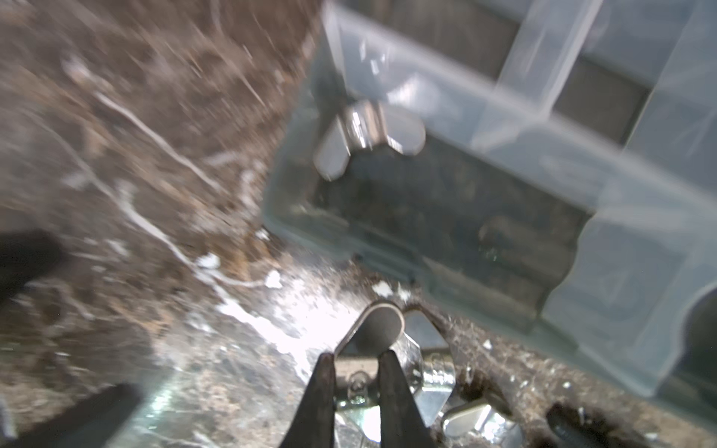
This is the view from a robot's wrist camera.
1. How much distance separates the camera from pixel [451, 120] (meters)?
0.104
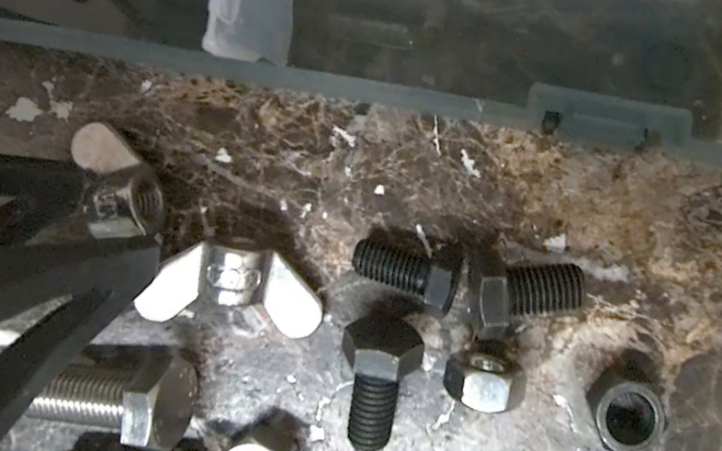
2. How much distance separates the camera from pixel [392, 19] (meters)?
0.194
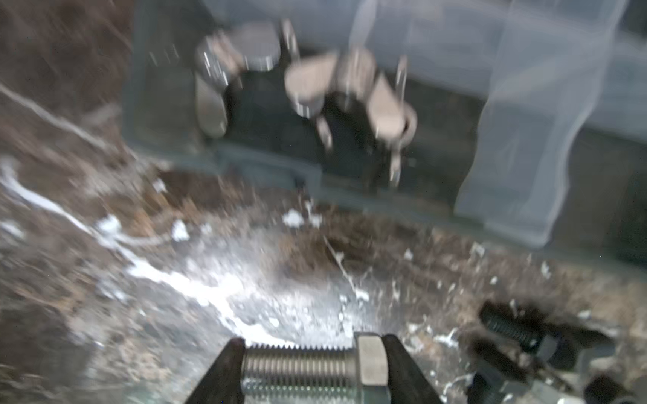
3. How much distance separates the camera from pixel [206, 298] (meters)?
0.142
